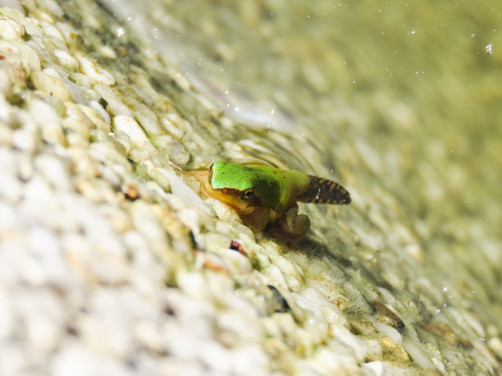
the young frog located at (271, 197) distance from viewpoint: 0.083 m
